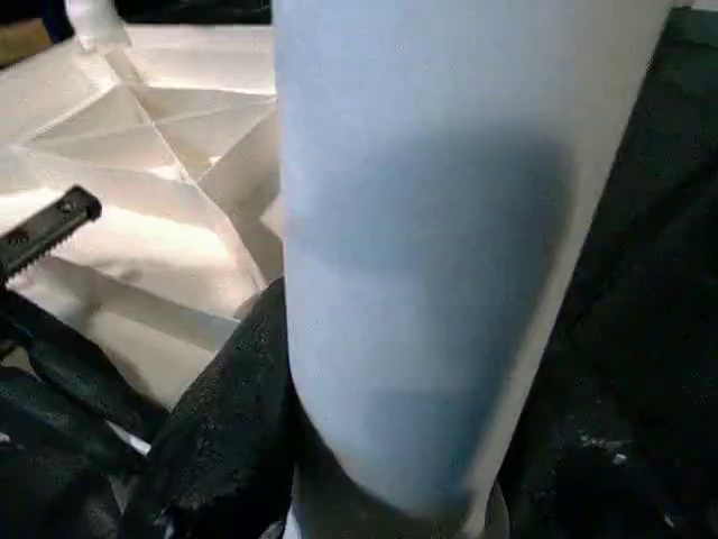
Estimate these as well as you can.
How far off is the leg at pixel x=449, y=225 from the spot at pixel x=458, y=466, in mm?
about 41 mm
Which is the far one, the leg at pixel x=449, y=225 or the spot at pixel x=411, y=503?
the spot at pixel x=411, y=503
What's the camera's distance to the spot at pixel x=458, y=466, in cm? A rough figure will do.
about 7 cm
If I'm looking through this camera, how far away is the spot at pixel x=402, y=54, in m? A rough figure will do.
about 0.04 m
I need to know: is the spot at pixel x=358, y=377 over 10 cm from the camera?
nope
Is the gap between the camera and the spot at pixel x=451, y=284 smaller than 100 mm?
yep
